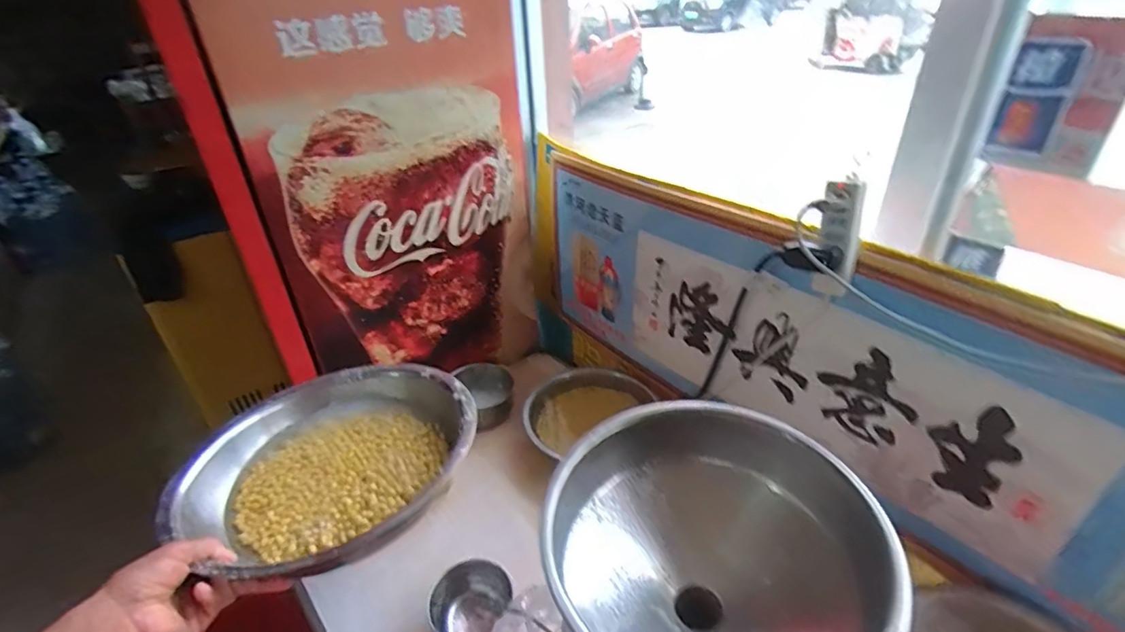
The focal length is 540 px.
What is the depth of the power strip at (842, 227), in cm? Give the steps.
Edges: (846, 175), (831, 296)
True size ≈ 19.2 cm
Size in the image = √((846 - 831)² + (296 - 175)²) = 122 px
Distance from the camera = focal length × true size / size in the image = 540 × 19.2 / 122 = 85.0 cm
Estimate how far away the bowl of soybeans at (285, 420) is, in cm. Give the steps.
Edges: (163, 543), (450, 374)
True size ≈ 37.3 cm
Size in the image = √((450 - 163)² + (543 - 374)²) = 333 px
Distance from the camera = focal length × true size / size in the image = 540 × 37.3 / 333 = 60.5 cm
